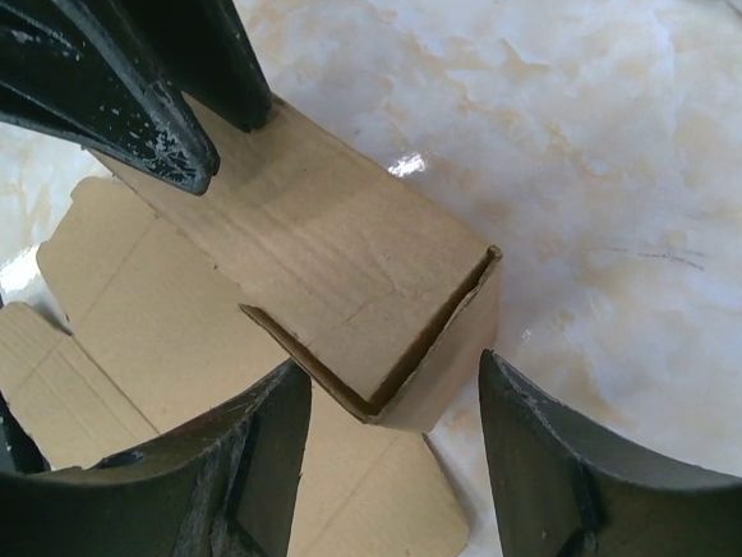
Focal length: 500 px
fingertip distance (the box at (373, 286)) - 3.3 cm
